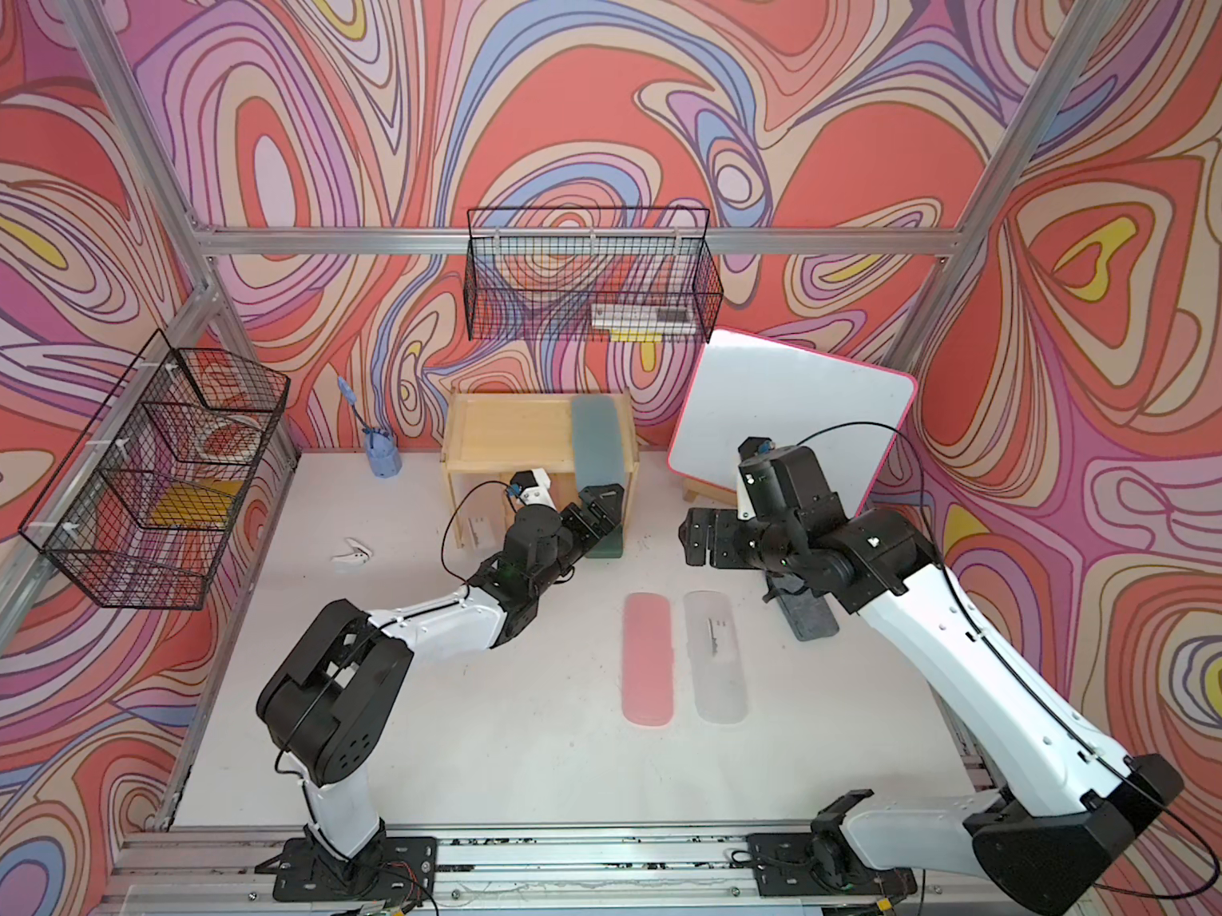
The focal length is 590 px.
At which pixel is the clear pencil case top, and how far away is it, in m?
(717, 669), 0.924 m
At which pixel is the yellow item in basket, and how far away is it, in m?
(198, 505), 0.732 m
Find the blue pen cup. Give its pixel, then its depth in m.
(383, 447), 1.130 m
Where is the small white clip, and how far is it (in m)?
(359, 554), 1.044 m
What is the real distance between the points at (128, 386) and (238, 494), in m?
0.22
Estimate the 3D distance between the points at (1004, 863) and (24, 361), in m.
1.01
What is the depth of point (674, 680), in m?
0.92
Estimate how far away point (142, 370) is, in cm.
80.2
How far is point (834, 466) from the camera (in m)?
1.00
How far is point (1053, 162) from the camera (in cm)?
77.3
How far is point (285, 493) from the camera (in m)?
1.20
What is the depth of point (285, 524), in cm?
114.5
